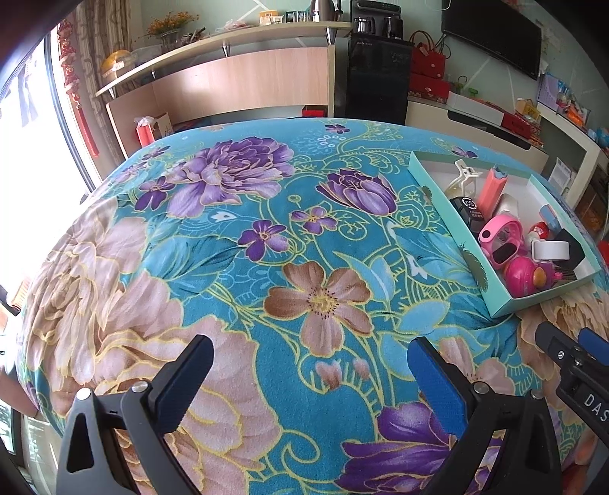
* **point (x=169, y=219) distance from viewpoint:** 22.7 cm
* **the blue floral cloth located at (x=266, y=266) distance from lens:** 18.2 cm
* **farther object (point (x=350, y=128) | point (x=295, y=263)):** Point (x=350, y=128)
* **the shallow teal tray located at (x=472, y=259) to the blue floral cloth located at (x=266, y=266) dist:** 17.8 cm
* **further back: the shallow teal tray located at (x=472, y=259) or point (x=470, y=154):** Point (x=470, y=154)
* **range point (x=295, y=263) to point (x=310, y=333):** 6.1 cm
* **distance camera to point (x=484, y=278):** 15.4 cm
